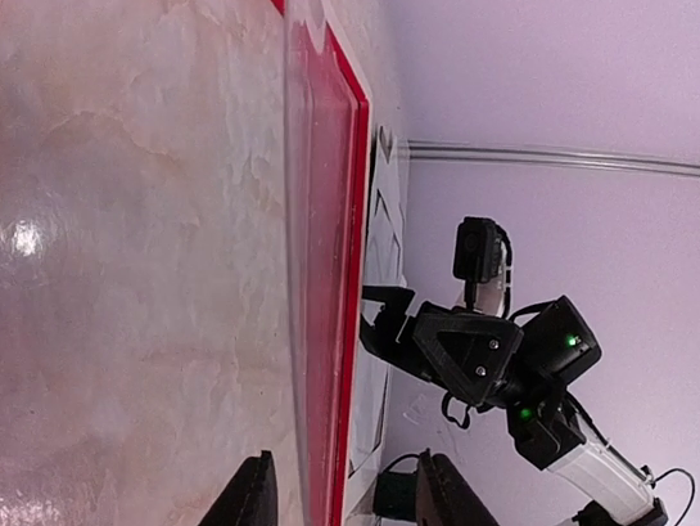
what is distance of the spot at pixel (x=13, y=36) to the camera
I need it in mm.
About 70 millimeters
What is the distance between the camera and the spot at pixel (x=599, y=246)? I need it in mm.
About 834 millimeters
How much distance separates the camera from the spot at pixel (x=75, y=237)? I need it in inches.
About 3.9 inches
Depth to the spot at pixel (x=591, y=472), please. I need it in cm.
About 41.9 centimeters
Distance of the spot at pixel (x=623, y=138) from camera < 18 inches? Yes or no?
No
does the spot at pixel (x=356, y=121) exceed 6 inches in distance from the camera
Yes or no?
Yes
